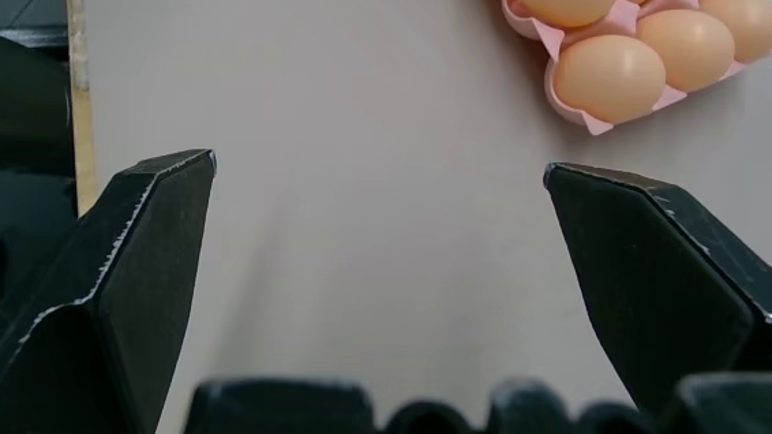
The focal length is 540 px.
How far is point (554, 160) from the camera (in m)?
0.24
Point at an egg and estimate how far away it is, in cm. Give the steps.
Location: (611, 78)
Endpoints: (561, 54), (660, 97)
Size in pixels = √((660 − 561)² + (97 − 54)²) = 108 px
Physical size ≈ 4.3 cm
Distance = focal length × physical size ÷ size in pixels = 540 × 4.3 ÷ 108 = 21.5 cm
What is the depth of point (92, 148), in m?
0.20
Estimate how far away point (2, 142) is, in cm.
37.3
